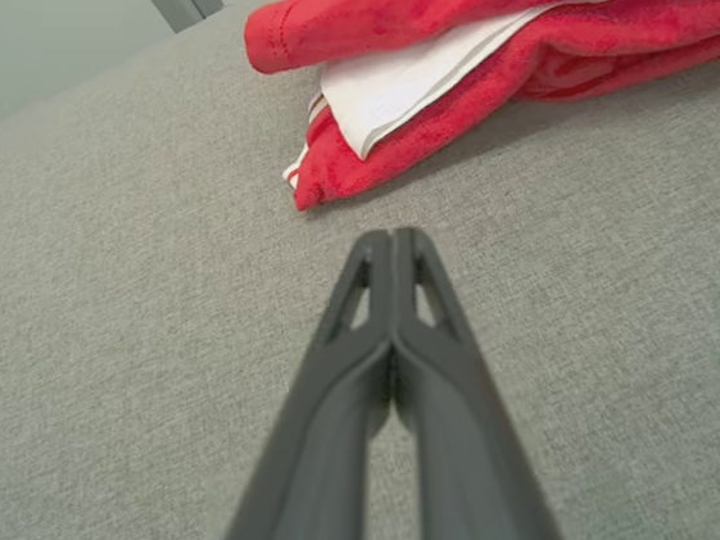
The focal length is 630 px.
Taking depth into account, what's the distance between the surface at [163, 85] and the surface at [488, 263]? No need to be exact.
They're about 254 millimeters apart.
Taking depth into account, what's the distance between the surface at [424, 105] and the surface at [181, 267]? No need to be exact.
They're about 116 millimeters apart.
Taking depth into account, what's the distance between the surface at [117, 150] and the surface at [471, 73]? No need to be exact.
They're about 209 millimeters apart.
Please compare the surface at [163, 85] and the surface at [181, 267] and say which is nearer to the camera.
The surface at [181, 267].
